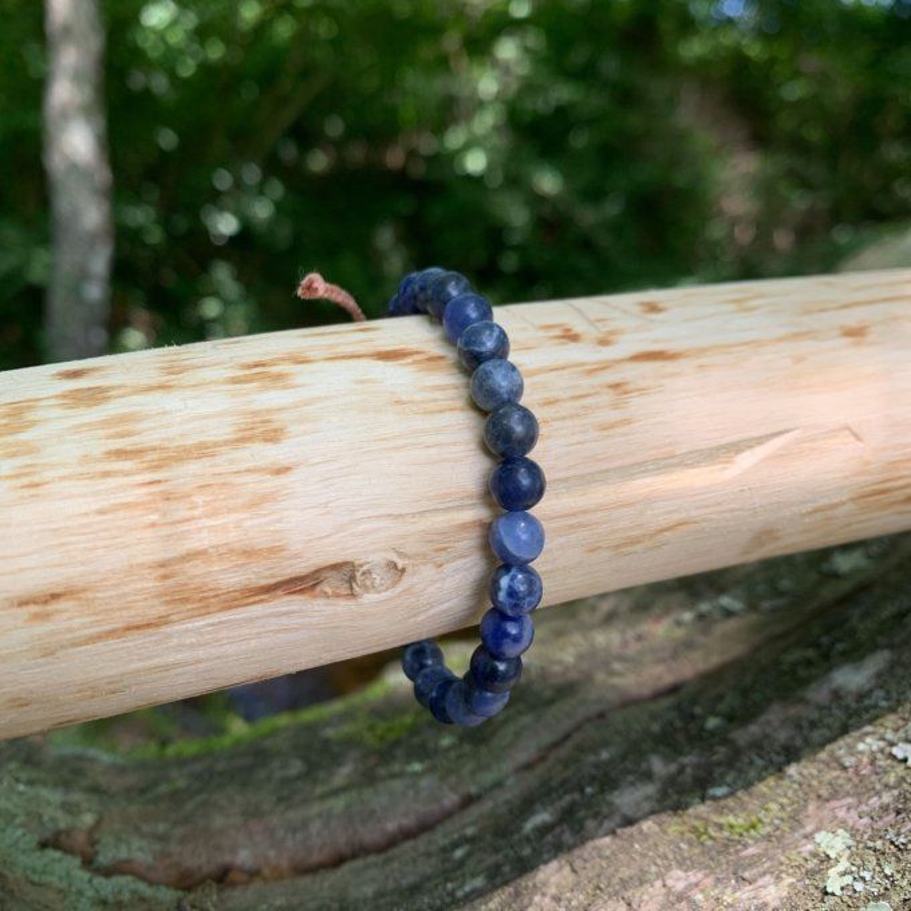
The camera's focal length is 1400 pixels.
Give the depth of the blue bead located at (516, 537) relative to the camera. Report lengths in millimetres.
I'd say 203 millimetres.
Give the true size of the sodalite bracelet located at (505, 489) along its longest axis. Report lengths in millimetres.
About 66 millimetres.
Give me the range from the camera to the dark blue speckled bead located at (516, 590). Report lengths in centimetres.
It's roughly 20.6 centimetres from the lens.
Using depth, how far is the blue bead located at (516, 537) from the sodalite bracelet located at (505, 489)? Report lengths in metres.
It comes to 0.007 metres.
